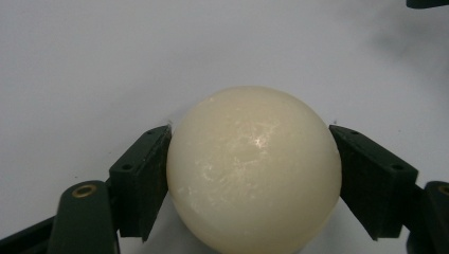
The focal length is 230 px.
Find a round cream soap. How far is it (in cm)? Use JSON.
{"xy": [254, 164], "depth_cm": 7.1}
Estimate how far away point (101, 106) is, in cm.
12.9
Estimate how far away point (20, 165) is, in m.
0.112
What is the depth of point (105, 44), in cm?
15.0
